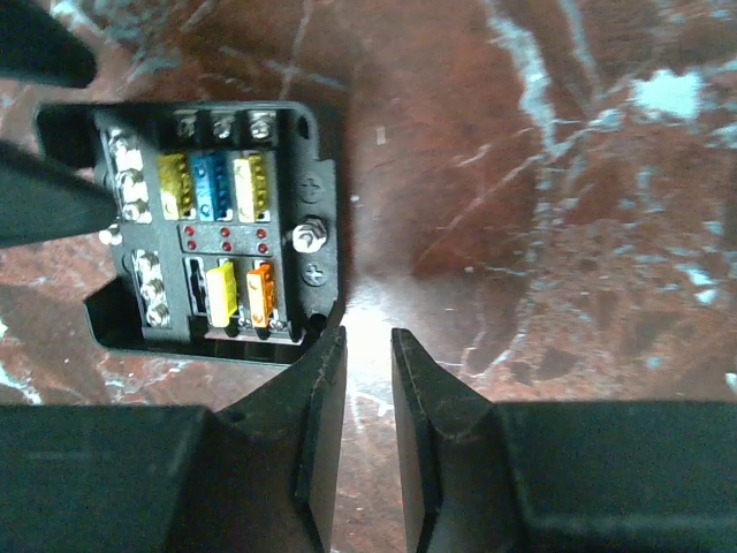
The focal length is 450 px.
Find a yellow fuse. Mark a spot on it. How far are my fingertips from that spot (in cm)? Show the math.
Where the fingertips would meet: at (354, 335), depth: about 14.9 cm
Yellow fuse: at (221, 279), depth: about 14.7 cm
Forward = object depth - fingertip depth = 14.7 - 14.9 = -0.2 cm
Right of the fingertips: about -4.3 cm
Down from the fingertips: about -1.8 cm
Distance = sqrt(forward^2 + right^2 + down^2) = sqrt((-0.2)^2 + (-4.3)^2 + (-1.8)^2) = 4.7 cm
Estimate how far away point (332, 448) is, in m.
0.10
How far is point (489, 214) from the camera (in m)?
0.16
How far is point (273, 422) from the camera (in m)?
0.07
